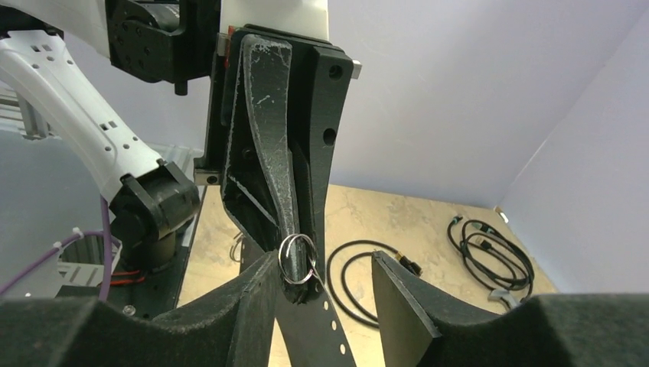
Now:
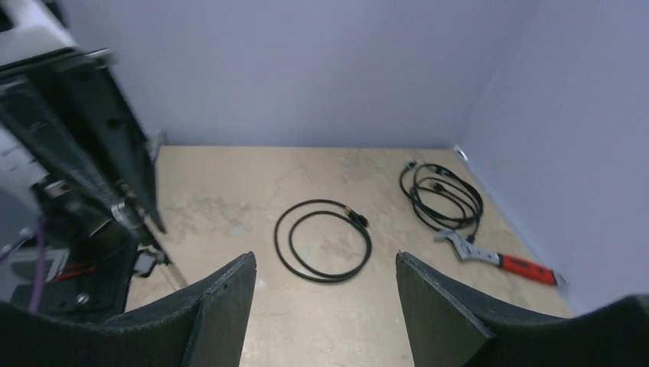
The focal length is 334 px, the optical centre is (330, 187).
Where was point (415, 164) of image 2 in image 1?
[462, 219]
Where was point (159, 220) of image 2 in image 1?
moved
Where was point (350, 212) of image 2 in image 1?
[401, 258]
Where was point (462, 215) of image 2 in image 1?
[512, 276]
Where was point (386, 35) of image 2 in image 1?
[450, 89]
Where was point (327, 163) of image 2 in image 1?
[375, 205]
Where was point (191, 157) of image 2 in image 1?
hidden
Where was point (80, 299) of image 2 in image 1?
[127, 311]
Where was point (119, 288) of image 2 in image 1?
[166, 305]
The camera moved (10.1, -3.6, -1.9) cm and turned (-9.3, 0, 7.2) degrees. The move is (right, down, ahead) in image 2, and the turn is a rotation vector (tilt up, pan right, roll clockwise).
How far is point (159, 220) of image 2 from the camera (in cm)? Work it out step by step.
Same point in image 1: it moved, so can't triangulate
Depth ≈ 23.1 cm
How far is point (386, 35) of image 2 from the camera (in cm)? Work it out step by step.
Same point in image 1: (450, 89)
Lens distortion: small
Without the rotation = (450, 89) rotated by (9.3, 0, -7.2) degrees = (441, 11)
Parallax in x = 441 - 386 = 55 px
Pixels from centre = 441 - 330 = 111 px
Depth = (focal length · move right - pixels from centre · move ahead) / parallax = (334 · 10.1 - 111 · (-1.9)) / 55 = (3373.4 - (-210.9)) / 55 = 3584.3 / 55 = 65.2 cm
